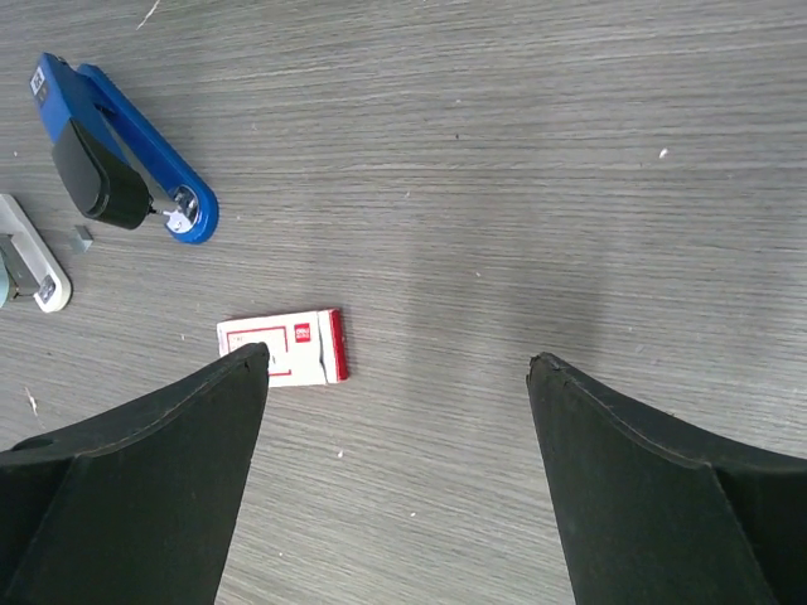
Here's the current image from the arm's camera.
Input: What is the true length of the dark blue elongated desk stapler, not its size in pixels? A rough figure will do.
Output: I'd guess 0.14 metres.
